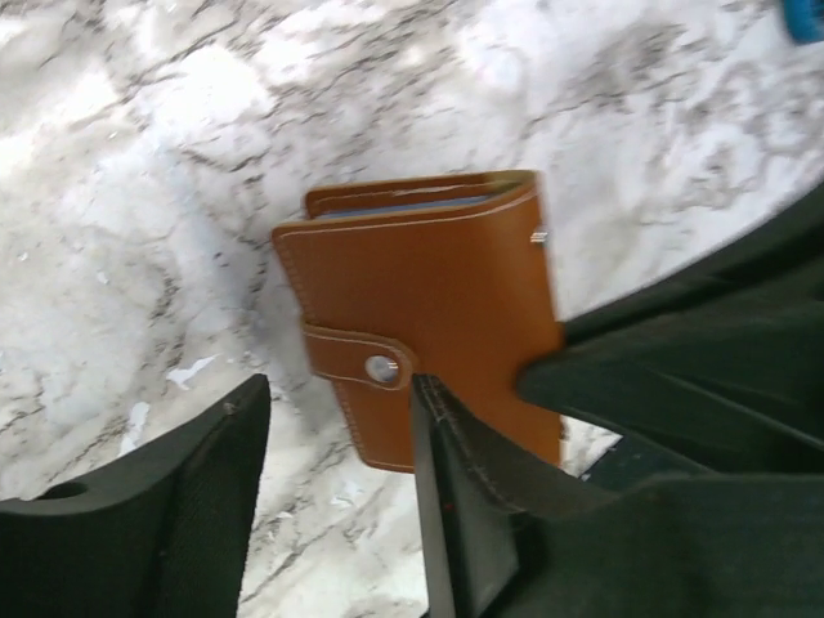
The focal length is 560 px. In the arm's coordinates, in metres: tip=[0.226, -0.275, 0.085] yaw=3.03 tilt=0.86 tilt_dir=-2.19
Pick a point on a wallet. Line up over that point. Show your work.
Wallet: at (412, 256)
Spot straight below the gripper: (248, 337)
Gap right in the picture ≈ 0.021 m
Gap up in the picture ≈ 0.035 m
Picture right, in the arm's axes = (cos(yaw), sin(yaw)) = (cos(3.03), sin(3.03)) = (-0.994, 0.111)
Picture up, in the arm's axes = (-sin(yaw), cos(yaw)) = (-0.111, -0.994)
Move = gap right × picture right + gap up × picture up = 0.021 × (-0.994, 0.111) + 0.035 × (-0.111, -0.994) = (-0.025, -0.032) m
New position = tip + move = (0.226, -0.275) + (-0.025, -0.032) = (0.201, -0.307) m
Length of the move = √((-0.025)² + (-0.032)²) = 0.041 m
Lined up before moving (within 0.02 m)? 0.041 ≥ 0.02, so no
